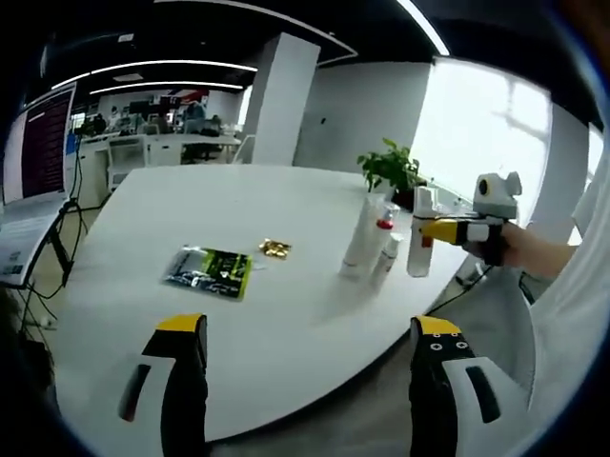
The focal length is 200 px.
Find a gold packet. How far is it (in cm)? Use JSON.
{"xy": [272, 248], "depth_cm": 45.9}
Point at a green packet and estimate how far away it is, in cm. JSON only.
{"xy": [202, 268], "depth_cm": 33.7}
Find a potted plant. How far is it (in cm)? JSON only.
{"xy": [393, 166], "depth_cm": 98.8}
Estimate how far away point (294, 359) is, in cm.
23.4
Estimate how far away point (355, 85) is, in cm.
266.2
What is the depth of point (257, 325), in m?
0.272
